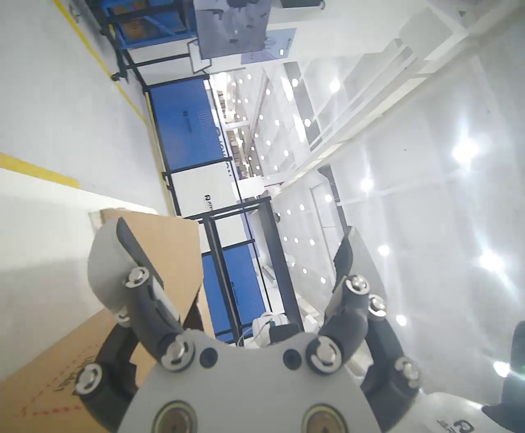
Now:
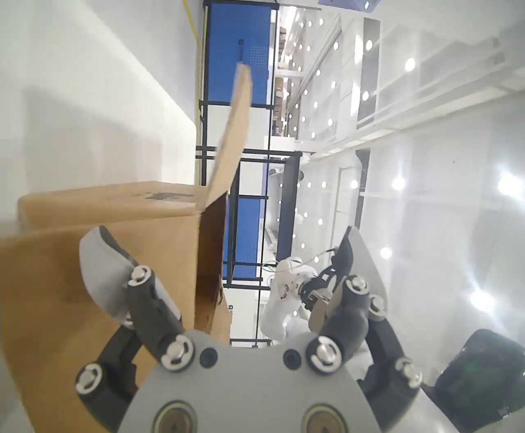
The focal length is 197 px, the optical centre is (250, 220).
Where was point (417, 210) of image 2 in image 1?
[394, 202]
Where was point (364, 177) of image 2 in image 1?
[334, 189]
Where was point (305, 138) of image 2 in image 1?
[270, 172]
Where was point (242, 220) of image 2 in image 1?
[237, 271]
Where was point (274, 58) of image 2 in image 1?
[219, 117]
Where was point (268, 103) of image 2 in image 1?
[226, 155]
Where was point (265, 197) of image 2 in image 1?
[251, 241]
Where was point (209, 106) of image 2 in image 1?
[173, 175]
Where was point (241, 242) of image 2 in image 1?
[243, 294]
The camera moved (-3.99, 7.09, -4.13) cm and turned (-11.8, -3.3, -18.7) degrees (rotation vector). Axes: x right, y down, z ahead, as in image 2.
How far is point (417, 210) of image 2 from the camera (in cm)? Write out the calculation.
Match in image 1: (394, 202)
Lens distortion: too large to triangulate
Estimated depth ≈ 426.4 cm
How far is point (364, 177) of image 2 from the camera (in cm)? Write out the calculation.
Match in image 1: (334, 189)
Lens distortion: small
Corrected for the turn = (334, 189) rotated by (11.8, 3.3, 18.7) degrees = (364, 178)
Parallax in y = 178 - 177 = 1 px, too small to triangulate
Estimated depth ≈ 530.4 cm
